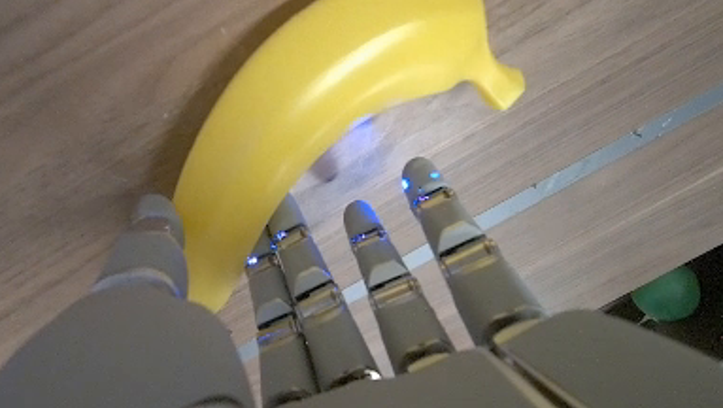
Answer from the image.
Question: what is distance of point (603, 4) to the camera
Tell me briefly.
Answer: The camera sees point (603, 4) at a depth of 21.6 centimetres.

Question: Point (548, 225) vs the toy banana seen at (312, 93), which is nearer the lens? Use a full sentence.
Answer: Between point (548, 225) and the toy banana seen at (312, 93), the lens is nearest to the toy banana seen at (312, 93).

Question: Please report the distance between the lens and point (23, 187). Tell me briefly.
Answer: From the lens, point (23, 187) is about 12.4 centimetres away.

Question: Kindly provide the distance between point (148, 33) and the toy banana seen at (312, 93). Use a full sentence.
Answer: As the crow flies, point (148, 33) to the toy banana seen at (312, 93) is 5.3 centimetres.

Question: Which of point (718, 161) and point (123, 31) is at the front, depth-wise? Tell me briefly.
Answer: Depth-wise, of point (718, 161) and point (123, 31), the nearer is point (123, 31).

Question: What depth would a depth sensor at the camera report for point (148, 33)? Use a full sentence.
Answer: The estimated depth of point (148, 33) from the camera is 12.2 centimetres.

